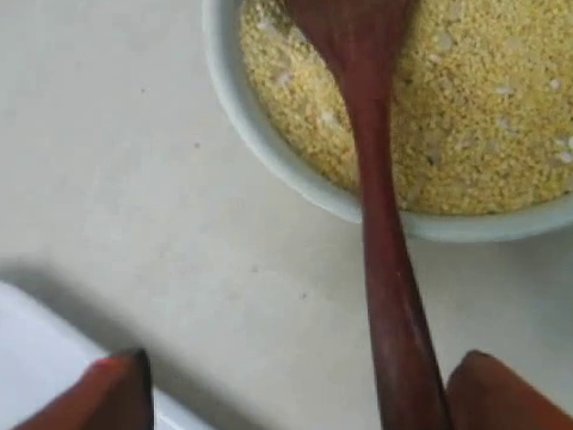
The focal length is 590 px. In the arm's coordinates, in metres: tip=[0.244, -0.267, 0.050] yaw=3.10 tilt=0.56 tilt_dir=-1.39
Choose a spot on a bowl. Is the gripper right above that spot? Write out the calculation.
Bowl: pixel (281, 154)
Going straight down, the gripper lands at: (332, 377)
Offset right in the image ≈ -0.008 m
Offset up in the image ≈ 0.054 m
Image right, in the arm's axes = (cos(yaw), sin(yaw)) = (cos(3.10), sin(3.10)) = (-0.999, 0.042)
Image up, in the arm's axes = (-sin(yaw), cos(yaw)) = (-0.042, -0.999)
Move = offset right × image right + offset up × image up = -0.008 × (-0.999, 0.042) + 0.054 × (-0.042, -0.999) = (0.006, -0.054) m
New position = tip + move = (0.244, -0.267) + (0.006, -0.054) = (0.250, -0.321) m
Length of the move = √(0.006² + (-0.054)²) = 0.054 m
Lined up (within 0.02 m)? 0.054 ≥ 0.02, so no
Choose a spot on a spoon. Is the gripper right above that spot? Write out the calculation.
Spoon: pixel (393, 299)
Going straight down, the gripper lands at: (332, 377)
Offset right in the image ≈ 0.017 m
Offset up in the image ≈ 0.018 m
Image right, in the arm's axes = (cos(yaw), sin(yaw)) = (cos(3.10), sin(3.10)) = (-0.999, 0.042)
Image up, in the arm's axes = (-sin(yaw), cos(yaw)) = (-0.042, -0.999)
Move = offset right × image right + offset up × image up = 0.017 × (-0.999, 0.042) + 0.018 × (-0.042, -0.999) = (-0.018, -0.017) m
New position = tip + move = (0.244, -0.267) + (-0.018, -0.017) = (0.226, -0.284) m
Length of the move = √((-0.018)² + (-0.017)²) = 0.025 m
Lined up (within 0.02 m)? 0.025 ≥ 0.02, so no
